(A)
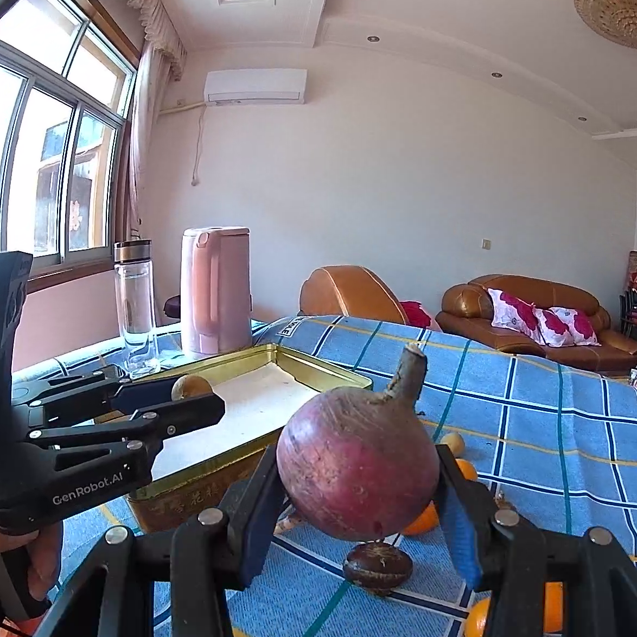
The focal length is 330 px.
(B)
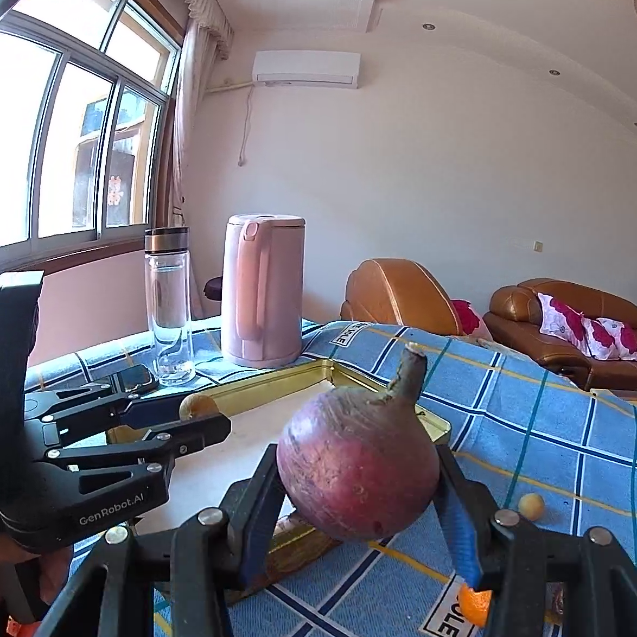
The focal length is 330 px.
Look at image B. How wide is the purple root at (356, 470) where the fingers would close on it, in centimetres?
roughly 4.4 centimetres
